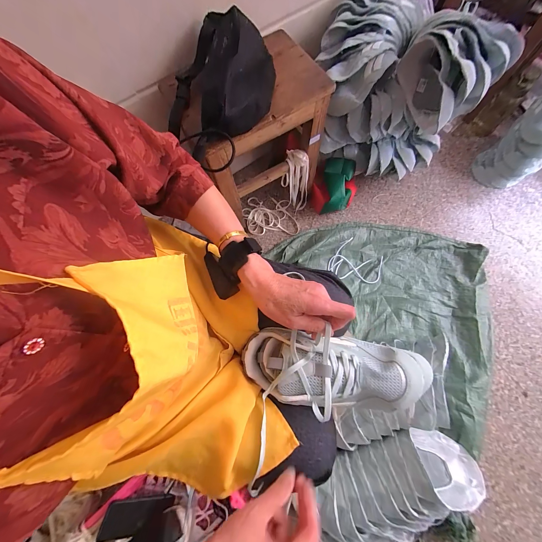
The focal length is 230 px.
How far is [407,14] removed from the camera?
0.611 m

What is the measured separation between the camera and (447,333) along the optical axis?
721 mm

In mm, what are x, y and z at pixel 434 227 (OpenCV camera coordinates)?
(579, -154, 827)

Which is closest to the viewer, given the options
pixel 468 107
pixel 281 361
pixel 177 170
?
pixel 177 170

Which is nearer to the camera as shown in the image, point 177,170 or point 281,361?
point 177,170

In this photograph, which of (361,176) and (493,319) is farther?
(361,176)

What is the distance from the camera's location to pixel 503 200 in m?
0.809

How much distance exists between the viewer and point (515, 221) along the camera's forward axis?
2.588ft

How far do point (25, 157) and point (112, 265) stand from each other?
9.2 centimetres

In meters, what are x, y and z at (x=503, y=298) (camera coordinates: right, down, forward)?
(0.721, 0.086, 0.725)

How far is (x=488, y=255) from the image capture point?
761 mm

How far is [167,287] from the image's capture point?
0.264 meters

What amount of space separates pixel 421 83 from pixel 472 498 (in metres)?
0.993

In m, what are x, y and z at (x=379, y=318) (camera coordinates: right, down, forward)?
(0.349, 0.154, 0.753)

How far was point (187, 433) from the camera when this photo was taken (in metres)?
0.310

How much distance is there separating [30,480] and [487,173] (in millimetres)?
1247

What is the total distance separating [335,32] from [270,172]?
1.292 ft

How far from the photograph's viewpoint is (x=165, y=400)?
0.274 metres

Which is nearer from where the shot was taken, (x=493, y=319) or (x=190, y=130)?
(x=190, y=130)

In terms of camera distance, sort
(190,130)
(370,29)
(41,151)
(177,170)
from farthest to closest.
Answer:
(370,29) → (190,130) → (177,170) → (41,151)

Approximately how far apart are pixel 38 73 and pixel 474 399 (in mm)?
973

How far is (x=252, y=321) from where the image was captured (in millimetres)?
373

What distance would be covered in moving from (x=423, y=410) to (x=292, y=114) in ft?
2.407
